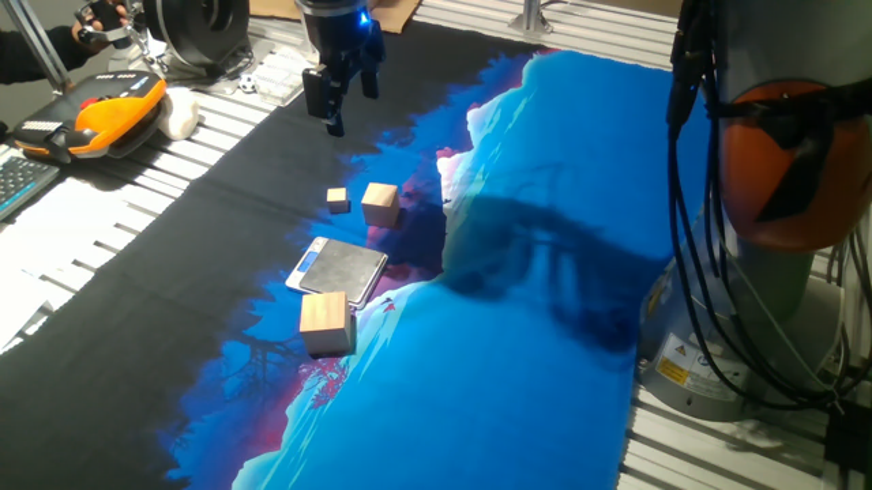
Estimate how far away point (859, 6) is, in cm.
42.9
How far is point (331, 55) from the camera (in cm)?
73.0
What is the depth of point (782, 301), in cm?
64.4
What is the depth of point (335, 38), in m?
0.713
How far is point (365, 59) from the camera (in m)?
0.785
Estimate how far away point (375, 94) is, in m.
0.854
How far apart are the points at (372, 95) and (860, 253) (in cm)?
59.4
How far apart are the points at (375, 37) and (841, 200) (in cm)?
55.4
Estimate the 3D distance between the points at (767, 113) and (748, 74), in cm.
3.3
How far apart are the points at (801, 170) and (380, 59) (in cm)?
53.4
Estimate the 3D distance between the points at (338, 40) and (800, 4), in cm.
46.3
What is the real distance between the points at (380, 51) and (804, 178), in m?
0.535
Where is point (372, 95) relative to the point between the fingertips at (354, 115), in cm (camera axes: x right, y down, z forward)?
2.1, -3.1, 2.2
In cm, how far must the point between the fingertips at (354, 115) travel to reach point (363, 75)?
5.5
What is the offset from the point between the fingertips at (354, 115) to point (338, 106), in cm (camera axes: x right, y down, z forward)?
-1.2, 0.4, -6.5
